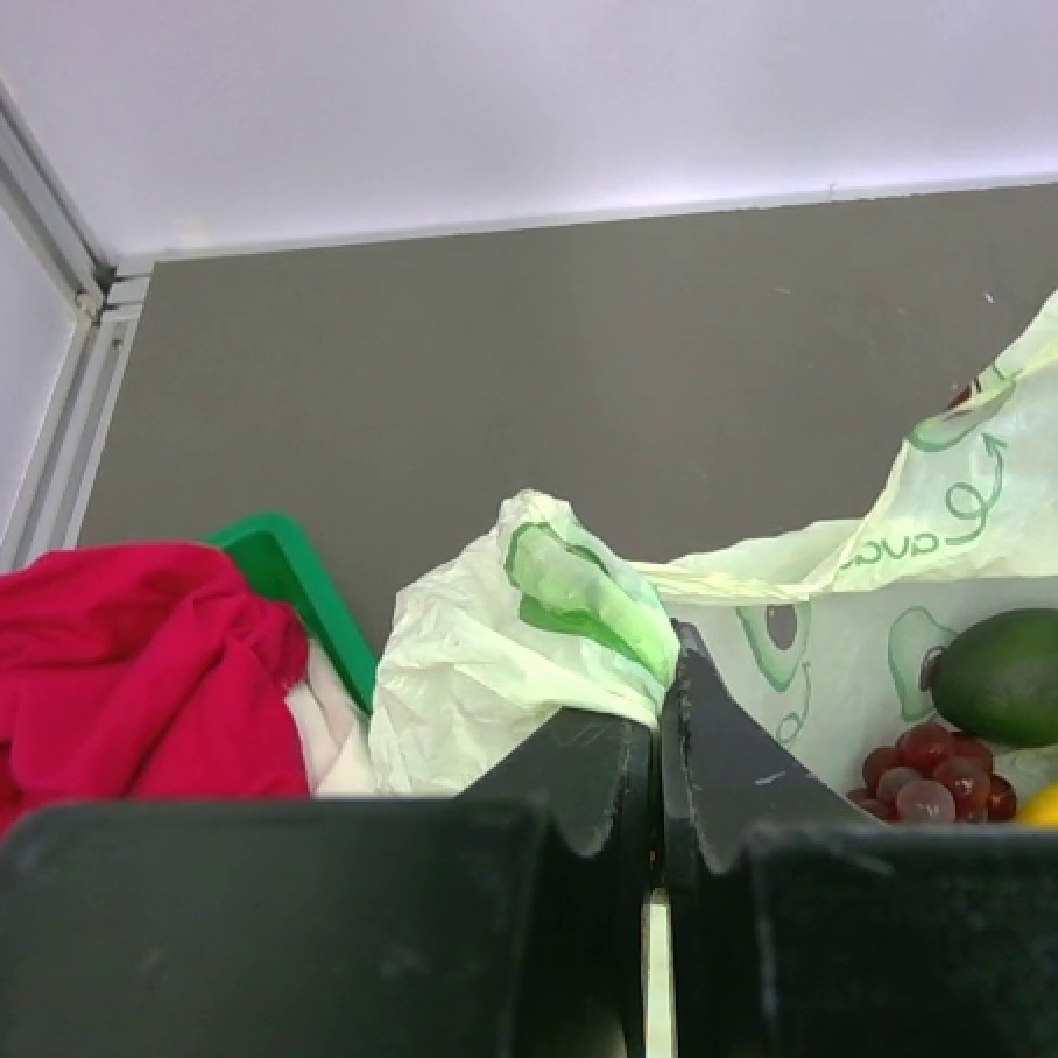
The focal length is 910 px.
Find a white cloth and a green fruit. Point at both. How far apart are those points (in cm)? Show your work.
White cloth: pixel (332, 730), depth: about 38.7 cm
Green fruit: pixel (1031, 676), depth: about 36.7 cm
Difference across the image: about 29.1 cm
Depth difference = 38.7 - 36.7 = 2.0 cm
Total distance = sqrt(difference across the image^2 + depth difference^2) = sqrt(29.1^2 + 2.0^2) = 29.2 cm
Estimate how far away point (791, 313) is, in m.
0.594
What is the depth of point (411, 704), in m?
0.130
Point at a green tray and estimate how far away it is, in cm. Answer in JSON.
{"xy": [264, 544], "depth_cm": 41.9}
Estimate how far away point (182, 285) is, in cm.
61.8
